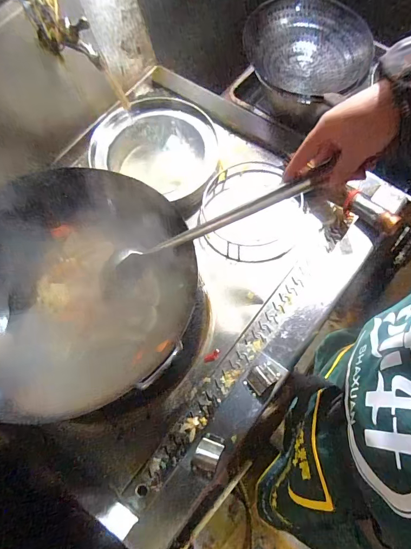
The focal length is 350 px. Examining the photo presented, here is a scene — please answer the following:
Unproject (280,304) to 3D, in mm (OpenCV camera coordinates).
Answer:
(171, 73, 765)

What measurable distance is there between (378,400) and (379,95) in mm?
318

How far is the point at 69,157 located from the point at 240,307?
0.609 m

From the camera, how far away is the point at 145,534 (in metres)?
0.573

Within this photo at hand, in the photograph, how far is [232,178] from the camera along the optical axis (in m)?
0.945

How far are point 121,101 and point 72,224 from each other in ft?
1.283

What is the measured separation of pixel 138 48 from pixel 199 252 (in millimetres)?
582

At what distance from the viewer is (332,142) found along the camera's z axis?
1.420ft

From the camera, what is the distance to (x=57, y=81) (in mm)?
951

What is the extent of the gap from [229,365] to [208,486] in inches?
9.45

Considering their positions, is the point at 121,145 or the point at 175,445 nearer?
the point at 175,445

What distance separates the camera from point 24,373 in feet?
2.146

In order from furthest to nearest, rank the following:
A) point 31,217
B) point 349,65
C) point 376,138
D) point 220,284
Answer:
point 349,65 > point 220,284 > point 31,217 > point 376,138

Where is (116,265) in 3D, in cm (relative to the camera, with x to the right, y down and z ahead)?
(-13.7, -0.5, 60.0)

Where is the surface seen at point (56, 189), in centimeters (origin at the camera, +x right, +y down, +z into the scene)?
(-27.2, -14.7, 74.1)

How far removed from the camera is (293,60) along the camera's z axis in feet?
3.262

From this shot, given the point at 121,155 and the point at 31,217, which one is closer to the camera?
the point at 31,217

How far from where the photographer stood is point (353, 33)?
3.158 ft

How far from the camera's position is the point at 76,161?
103.0cm

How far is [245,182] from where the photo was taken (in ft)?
3.073

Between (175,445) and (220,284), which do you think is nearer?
(175,445)

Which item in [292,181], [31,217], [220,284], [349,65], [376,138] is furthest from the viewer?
[349,65]

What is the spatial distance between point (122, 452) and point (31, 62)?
0.851 metres
